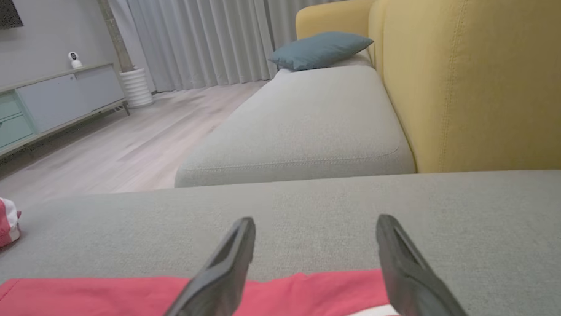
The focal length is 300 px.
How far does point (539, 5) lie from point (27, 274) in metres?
0.767

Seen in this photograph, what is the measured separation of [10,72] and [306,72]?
2450 mm

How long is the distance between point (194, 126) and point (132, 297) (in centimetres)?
224.8

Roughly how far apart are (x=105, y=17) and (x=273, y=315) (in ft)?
12.791

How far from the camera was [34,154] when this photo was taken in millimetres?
2481

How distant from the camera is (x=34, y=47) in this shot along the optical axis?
2788 millimetres

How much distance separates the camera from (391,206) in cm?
35.9

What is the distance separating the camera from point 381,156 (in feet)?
2.080

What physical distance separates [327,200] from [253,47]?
3.729 m

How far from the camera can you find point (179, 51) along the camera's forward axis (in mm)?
4082

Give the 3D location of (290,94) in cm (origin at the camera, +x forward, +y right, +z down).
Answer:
(111.4, 3.7, -22.0)

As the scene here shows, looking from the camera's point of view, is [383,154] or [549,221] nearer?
[549,221]

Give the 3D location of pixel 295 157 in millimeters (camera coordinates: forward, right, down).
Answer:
(670, 33, 0)

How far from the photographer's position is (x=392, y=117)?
2.661ft

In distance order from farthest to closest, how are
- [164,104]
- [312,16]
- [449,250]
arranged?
[164,104], [312,16], [449,250]

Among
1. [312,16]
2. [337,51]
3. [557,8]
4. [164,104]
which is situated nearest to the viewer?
[557,8]

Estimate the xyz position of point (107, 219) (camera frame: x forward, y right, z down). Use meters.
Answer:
(0.474, -0.261, 0.094)

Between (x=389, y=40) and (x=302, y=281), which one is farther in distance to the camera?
(x=389, y=40)

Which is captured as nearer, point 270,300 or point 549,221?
point 270,300

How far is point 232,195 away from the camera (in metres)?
0.473

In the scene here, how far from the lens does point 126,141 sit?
7.798 feet

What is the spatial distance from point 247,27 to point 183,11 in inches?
30.89

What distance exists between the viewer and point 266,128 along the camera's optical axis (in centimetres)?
79.3
